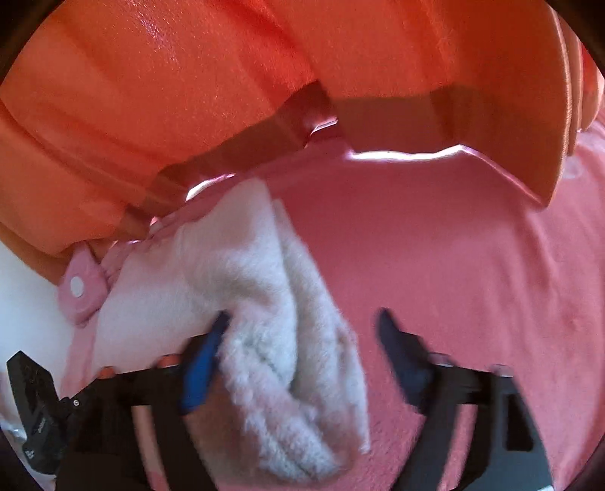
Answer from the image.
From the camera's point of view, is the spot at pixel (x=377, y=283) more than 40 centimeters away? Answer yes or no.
No
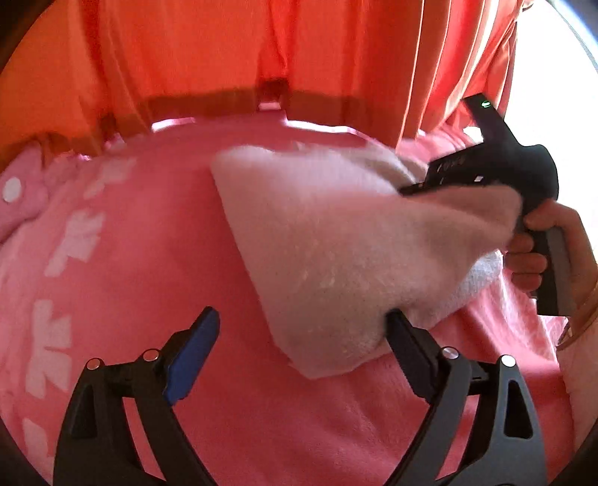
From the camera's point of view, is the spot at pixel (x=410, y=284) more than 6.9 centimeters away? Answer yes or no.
Yes
